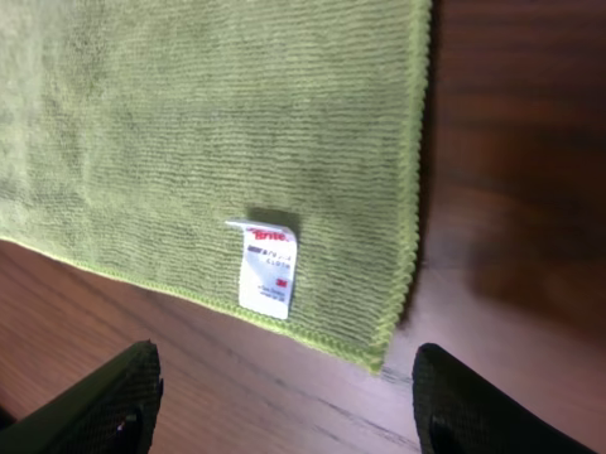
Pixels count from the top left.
Question: Ignoring horizontal offset, is the white label down or up from the green cloth located at <138, 120> in the frame? Answer in JSON.
Answer: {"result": "down"}

Question: Which way along the left-right axis of the frame is the green cloth located at <138, 120> from the hand? Answer in JSON.
Answer: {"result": "left"}

Question: For the white label, the stationary target, which direction must the green cloth located at <138, 120> be moved horizontally in the image? Answer in JSON.
Answer: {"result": "right"}

